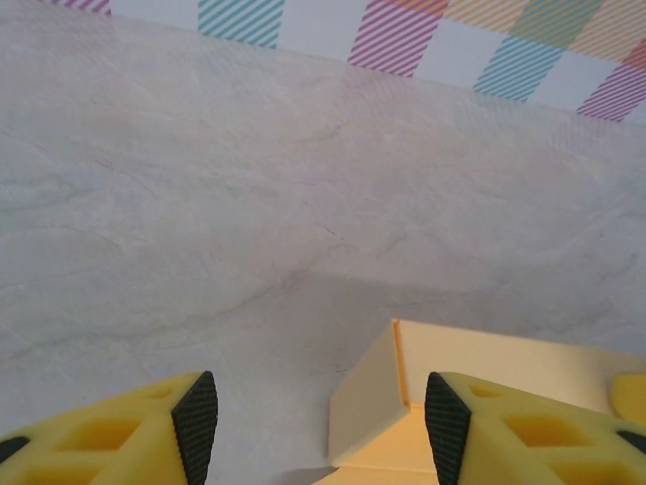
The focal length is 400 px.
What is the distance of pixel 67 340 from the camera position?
23.6cm

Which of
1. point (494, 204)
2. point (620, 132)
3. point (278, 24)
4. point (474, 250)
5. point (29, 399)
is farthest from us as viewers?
point (620, 132)

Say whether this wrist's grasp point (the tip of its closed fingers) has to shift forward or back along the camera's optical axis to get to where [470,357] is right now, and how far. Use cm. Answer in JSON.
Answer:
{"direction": "forward", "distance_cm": 8.8}

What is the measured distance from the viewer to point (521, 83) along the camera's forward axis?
0.52 meters

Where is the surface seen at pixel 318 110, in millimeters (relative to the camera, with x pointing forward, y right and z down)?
(418, 1, -141)

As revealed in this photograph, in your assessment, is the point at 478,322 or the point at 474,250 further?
the point at 474,250

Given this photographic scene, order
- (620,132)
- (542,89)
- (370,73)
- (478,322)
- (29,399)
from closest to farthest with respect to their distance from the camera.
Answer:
(29,399)
(478,322)
(370,73)
(542,89)
(620,132)

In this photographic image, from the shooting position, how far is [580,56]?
0.50m

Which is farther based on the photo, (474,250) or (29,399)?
(474,250)

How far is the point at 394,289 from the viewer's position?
318mm

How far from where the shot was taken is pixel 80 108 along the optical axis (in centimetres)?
33.6

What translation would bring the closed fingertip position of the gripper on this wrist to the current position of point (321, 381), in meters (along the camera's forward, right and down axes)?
(0.169, 0.002, 0.056)

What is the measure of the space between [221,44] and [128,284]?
0.30 meters

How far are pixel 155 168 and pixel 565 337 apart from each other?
1.224 ft

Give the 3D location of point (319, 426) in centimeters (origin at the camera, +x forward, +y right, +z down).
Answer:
(24.6, 0.1, 11.4)

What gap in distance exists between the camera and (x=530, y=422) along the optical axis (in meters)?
0.07

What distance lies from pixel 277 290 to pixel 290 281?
0.043 feet

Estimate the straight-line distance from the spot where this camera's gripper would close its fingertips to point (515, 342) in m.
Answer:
0.14

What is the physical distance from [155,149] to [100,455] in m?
0.32

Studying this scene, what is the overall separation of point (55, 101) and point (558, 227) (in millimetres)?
497

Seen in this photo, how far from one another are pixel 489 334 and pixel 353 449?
91 millimetres

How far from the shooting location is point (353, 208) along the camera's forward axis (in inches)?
13.95

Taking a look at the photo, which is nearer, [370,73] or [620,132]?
[370,73]

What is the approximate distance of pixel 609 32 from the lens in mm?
475

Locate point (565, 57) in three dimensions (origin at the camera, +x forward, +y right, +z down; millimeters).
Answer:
(495, 314, -236)

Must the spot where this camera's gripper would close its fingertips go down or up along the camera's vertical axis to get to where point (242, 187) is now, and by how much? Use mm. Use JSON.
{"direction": "up", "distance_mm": 83}

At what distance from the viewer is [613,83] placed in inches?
21.07
